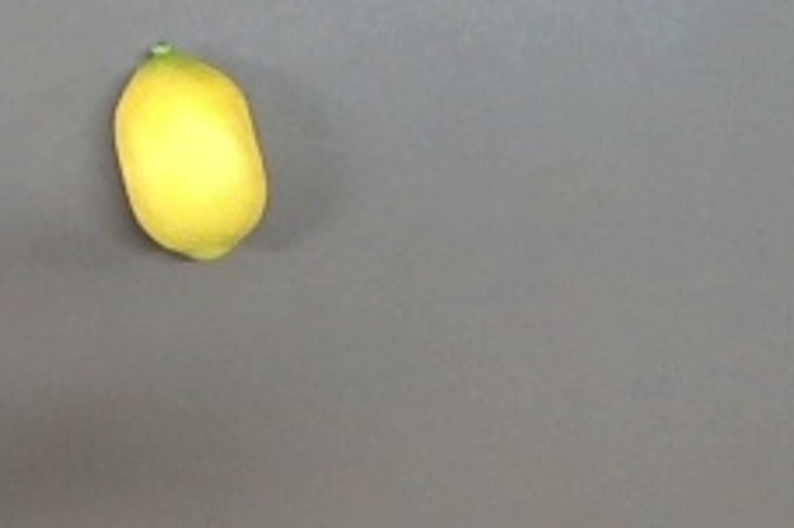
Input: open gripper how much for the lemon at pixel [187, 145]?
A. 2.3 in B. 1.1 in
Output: A
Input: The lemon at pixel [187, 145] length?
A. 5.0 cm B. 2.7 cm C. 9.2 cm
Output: C
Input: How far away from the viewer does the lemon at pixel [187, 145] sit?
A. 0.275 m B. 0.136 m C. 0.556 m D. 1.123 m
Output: C
